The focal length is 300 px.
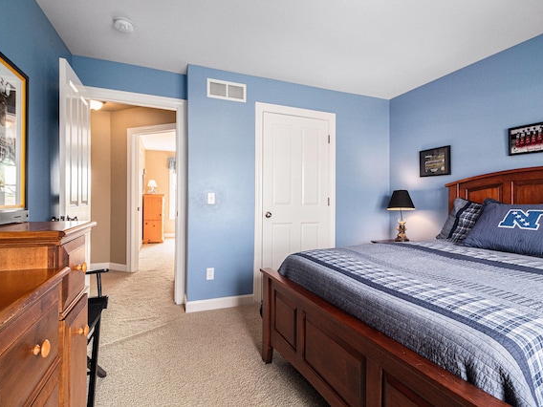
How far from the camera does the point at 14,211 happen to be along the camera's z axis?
4.47ft

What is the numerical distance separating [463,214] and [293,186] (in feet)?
5.57

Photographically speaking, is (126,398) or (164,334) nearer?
(126,398)

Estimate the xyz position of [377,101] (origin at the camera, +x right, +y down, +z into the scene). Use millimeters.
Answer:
(1381, -1327, 3864)

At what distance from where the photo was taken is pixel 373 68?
9.89ft

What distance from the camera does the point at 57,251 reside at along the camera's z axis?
98cm

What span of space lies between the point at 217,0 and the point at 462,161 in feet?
8.71

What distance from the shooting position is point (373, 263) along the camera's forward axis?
5.36 ft

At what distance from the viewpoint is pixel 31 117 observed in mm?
1954

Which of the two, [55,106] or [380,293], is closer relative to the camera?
[380,293]

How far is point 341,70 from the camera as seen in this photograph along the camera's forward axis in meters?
3.07

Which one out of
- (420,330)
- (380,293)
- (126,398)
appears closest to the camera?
(420,330)

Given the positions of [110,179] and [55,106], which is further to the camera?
[110,179]

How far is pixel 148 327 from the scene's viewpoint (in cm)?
265

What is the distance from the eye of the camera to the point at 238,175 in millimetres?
3193

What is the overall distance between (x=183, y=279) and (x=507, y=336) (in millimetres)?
2923

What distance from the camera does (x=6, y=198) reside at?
5.28 feet

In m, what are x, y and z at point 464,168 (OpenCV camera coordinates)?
(1.95, -0.35, 2.96)

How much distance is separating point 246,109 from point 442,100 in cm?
212

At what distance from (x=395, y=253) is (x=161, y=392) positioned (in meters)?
1.63

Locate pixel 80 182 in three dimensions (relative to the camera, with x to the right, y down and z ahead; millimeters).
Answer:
(-1507, -171, 2461)

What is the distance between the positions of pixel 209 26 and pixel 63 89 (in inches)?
44.3

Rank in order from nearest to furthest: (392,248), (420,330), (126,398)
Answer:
(420,330) < (126,398) < (392,248)
